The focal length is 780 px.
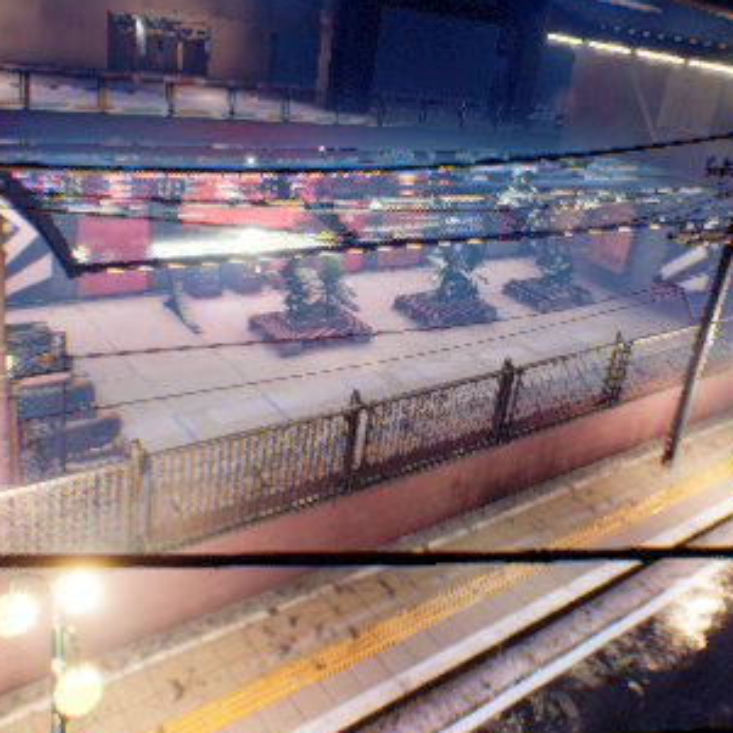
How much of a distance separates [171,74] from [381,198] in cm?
3205

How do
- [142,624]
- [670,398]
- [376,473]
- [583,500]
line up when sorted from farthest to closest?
[670,398]
[583,500]
[376,473]
[142,624]

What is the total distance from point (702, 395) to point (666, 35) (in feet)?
56.0

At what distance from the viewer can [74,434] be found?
21457mm

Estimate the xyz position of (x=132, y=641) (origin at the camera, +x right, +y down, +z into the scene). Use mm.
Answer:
(-2311, 2758, 8579)

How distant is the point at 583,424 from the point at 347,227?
10.8 m

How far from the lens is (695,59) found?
1029 inches

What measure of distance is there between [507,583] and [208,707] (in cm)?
386

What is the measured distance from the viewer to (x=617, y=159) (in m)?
39.6

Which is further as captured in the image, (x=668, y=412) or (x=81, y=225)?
(x=81, y=225)

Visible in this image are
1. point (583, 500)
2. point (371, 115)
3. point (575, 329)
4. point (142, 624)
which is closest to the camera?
point (142, 624)

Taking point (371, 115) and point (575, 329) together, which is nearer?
point (575, 329)

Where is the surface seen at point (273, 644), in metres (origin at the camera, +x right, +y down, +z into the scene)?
(-0.91, 2.91, 8.77)

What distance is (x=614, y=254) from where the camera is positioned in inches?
1569

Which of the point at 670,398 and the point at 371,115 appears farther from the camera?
the point at 371,115

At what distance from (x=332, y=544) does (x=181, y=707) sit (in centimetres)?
248

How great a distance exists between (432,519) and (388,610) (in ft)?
5.57

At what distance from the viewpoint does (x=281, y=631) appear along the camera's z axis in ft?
29.3

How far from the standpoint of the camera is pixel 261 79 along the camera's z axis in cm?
5321

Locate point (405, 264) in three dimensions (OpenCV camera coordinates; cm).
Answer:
(221, -539, 3970)

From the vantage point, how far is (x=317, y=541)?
31.4ft

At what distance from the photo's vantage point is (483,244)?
42.6 metres

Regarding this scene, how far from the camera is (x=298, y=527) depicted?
9.28m
